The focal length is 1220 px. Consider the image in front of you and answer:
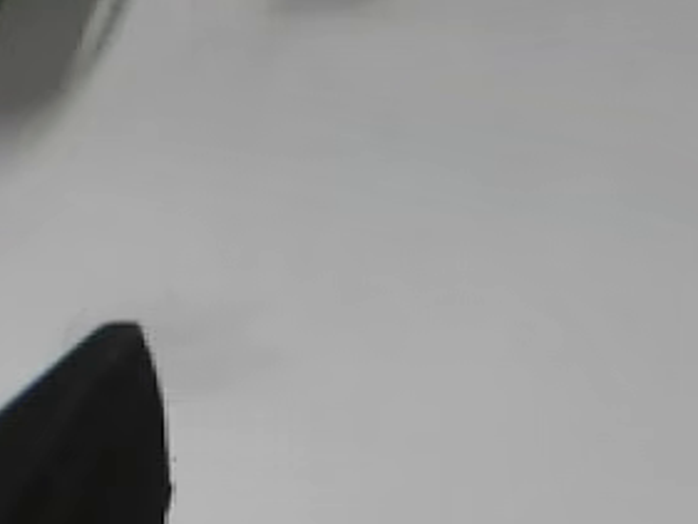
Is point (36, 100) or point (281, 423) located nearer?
point (281, 423)

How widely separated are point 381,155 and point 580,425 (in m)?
0.114

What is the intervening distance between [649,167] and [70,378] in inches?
12.18

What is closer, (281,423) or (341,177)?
(281,423)

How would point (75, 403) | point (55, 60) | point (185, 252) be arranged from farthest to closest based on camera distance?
1. point (55, 60)
2. point (185, 252)
3. point (75, 403)

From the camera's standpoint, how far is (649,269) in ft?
1.206

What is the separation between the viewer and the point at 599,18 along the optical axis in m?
0.430

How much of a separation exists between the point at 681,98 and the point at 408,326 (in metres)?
0.130

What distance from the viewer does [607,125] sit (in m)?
0.401

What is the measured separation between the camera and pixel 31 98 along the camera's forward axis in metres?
0.423

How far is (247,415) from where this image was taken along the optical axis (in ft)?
1.148

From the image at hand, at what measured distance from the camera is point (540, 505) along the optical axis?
0.328 meters

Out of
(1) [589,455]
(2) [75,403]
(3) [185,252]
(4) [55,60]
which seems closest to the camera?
(2) [75,403]

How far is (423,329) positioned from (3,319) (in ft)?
0.399

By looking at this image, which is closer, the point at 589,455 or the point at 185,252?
the point at 589,455

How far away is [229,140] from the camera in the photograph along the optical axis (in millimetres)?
407

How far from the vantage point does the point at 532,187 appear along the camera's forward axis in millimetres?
388

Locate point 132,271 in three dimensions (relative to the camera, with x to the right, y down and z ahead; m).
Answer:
(-0.064, 0.002, 0.380)

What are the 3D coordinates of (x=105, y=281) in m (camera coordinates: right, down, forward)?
(-0.072, 0.005, 0.378)

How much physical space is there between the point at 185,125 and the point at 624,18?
0.525 ft

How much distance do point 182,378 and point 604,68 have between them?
0.178 meters

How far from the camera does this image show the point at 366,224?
1.261 ft

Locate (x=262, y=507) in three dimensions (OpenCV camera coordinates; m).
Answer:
(-0.022, 0.064, 0.334)
